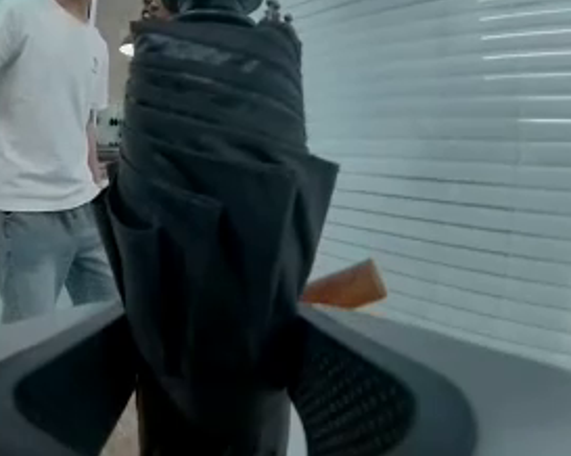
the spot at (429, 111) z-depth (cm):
34.3
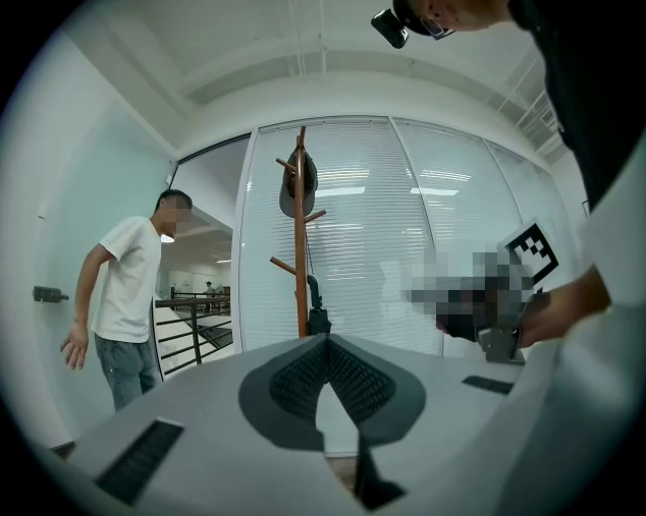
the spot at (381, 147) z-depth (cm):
87.0
